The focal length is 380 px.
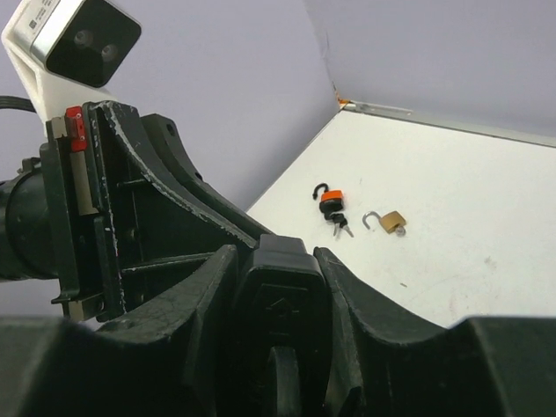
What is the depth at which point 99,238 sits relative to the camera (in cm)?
16.2

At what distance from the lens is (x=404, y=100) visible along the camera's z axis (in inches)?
33.60

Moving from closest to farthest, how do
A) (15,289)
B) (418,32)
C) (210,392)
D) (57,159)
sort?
(210,392), (57,159), (15,289), (418,32)

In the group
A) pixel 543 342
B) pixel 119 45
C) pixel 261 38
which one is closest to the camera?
pixel 543 342

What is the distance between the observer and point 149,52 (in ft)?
2.16

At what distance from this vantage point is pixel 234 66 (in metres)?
0.78

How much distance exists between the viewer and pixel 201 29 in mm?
709

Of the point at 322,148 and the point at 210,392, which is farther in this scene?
the point at 322,148

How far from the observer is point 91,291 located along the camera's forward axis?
0.16 m

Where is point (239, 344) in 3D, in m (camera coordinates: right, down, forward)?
(-0.010, 0.036, 0.101)

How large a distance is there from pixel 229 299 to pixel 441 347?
0.09 m

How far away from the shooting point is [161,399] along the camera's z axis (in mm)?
61

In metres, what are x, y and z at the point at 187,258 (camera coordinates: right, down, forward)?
(-0.039, 0.022, 0.166)

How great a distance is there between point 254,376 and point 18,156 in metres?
0.63

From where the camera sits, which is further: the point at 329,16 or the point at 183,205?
the point at 329,16

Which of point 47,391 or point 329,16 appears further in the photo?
point 329,16

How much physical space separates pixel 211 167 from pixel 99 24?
64.5 cm

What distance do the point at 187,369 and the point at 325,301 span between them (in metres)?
0.04

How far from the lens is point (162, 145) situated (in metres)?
0.19

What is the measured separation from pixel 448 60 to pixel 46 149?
0.73 meters

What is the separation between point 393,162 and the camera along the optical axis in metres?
0.77

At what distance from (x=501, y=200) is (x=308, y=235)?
0.33 metres

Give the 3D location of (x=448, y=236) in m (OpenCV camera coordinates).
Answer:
(0.276, 0.045, 0.614)
